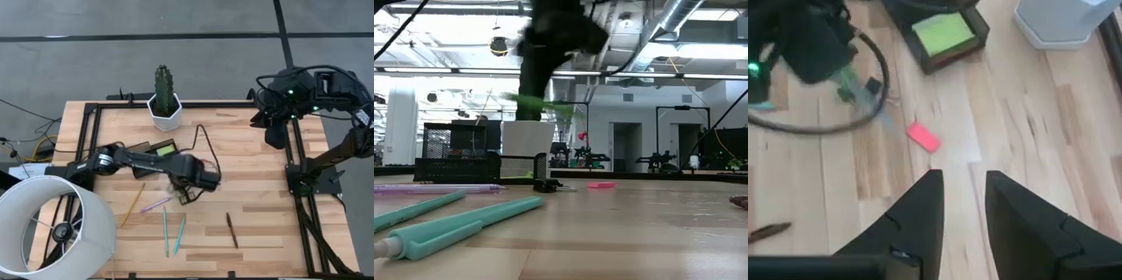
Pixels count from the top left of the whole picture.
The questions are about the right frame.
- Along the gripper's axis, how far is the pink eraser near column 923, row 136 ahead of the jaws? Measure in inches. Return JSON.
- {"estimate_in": 14.6}
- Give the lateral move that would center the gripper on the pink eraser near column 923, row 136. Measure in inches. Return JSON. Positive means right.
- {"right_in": -0.8}
